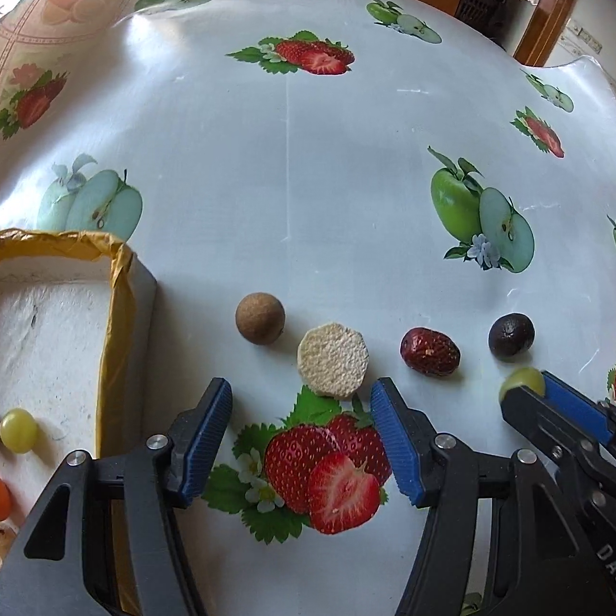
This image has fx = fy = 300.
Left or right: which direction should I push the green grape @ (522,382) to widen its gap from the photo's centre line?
Right.
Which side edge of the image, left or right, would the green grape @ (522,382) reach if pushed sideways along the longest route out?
Left.
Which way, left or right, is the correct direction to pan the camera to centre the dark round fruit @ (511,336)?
Right.
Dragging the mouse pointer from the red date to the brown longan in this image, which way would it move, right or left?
Left.
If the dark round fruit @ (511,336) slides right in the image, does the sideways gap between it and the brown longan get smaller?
No.
